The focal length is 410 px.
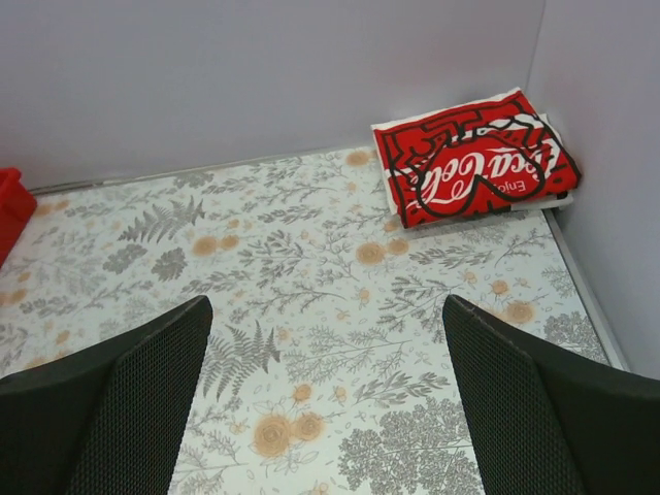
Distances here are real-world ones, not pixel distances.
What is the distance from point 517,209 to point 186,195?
54.1 centimetres

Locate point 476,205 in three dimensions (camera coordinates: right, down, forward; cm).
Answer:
(19.3, -6.1, 53.2)

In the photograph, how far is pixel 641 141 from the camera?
1.284ft

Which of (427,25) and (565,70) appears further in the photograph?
(427,25)

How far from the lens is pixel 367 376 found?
469mm

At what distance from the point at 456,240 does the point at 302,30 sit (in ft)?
1.214

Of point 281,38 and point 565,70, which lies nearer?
point 565,70

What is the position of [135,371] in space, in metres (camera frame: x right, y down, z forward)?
(-0.044, 0.027, 0.091)

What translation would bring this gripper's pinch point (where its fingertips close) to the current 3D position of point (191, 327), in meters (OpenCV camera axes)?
(-0.042, 0.005, -0.022)

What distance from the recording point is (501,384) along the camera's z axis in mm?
98

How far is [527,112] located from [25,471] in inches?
26.26

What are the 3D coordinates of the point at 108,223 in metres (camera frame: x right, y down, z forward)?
(-0.393, -0.051, 0.713)

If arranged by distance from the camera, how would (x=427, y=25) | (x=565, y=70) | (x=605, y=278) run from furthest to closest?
(x=427, y=25) > (x=565, y=70) > (x=605, y=278)

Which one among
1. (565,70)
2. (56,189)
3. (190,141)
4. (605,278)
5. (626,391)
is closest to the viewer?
(626,391)

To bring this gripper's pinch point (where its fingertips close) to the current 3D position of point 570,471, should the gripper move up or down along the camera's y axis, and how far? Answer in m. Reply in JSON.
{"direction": "down", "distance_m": 0.019}

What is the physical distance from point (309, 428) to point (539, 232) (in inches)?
15.23

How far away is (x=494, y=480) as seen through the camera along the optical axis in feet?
0.337

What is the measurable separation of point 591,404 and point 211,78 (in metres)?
0.681

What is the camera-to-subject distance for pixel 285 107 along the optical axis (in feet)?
2.224

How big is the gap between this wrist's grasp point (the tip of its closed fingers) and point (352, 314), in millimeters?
377

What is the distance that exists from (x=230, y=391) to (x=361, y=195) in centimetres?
34.4

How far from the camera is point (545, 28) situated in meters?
0.566

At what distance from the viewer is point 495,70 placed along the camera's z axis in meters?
0.633

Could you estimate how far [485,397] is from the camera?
109 millimetres

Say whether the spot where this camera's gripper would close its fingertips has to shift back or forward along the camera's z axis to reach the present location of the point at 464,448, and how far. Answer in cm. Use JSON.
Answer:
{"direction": "forward", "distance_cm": 25.9}

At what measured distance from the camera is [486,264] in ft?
1.727

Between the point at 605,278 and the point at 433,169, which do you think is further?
the point at 433,169
